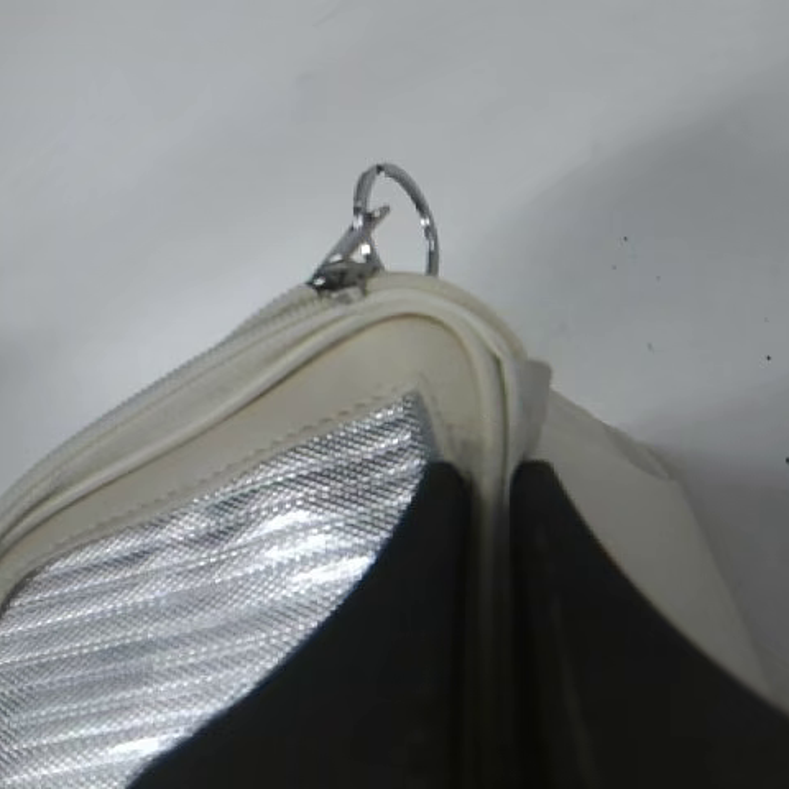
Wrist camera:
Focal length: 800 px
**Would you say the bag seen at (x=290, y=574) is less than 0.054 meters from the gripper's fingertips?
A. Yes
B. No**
A

